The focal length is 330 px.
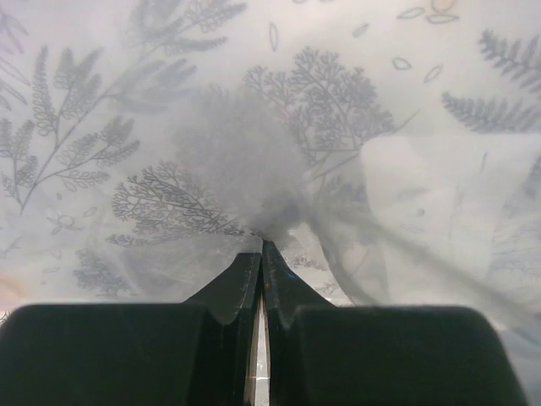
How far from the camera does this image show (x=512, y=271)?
0.630 feet

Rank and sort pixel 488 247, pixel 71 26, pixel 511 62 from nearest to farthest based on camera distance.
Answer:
1. pixel 71 26
2. pixel 511 62
3. pixel 488 247

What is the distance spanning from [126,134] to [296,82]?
0.189ft

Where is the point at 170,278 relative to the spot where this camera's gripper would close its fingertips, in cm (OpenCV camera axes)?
(-4.3, 1.7, 0.9)

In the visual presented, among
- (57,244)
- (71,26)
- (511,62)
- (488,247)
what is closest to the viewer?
(71,26)

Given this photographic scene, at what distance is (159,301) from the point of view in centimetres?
17.0

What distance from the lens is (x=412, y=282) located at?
18.8 centimetres

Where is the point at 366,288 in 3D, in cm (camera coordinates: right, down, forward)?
(5.7, 4.6, 18.4)

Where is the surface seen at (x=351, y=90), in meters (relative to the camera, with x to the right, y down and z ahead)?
(0.028, -0.038, 0.108)

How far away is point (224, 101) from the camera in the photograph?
105 millimetres

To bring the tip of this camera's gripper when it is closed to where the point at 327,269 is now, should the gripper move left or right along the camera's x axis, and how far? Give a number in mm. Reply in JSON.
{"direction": "right", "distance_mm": 34}

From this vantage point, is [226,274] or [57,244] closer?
[226,274]

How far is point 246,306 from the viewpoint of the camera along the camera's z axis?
0.247 feet

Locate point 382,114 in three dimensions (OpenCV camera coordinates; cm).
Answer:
(4.1, -3.2, 11.5)

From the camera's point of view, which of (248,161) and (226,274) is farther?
(248,161)

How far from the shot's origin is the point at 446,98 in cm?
11.4

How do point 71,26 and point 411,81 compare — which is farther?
point 411,81

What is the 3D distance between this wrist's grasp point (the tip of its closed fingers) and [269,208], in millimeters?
21

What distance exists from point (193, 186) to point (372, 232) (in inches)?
3.33

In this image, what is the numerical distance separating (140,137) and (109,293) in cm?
8.9

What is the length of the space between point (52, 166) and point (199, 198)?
5.2 centimetres

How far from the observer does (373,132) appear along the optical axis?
0.119 metres

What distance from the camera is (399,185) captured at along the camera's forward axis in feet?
0.450

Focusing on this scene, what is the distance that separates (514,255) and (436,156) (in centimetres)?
10.0

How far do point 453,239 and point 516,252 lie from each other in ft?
0.148

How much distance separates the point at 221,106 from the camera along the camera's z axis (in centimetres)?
10.6

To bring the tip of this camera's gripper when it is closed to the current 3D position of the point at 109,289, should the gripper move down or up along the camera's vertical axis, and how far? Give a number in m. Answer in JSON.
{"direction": "down", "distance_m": 0.022}
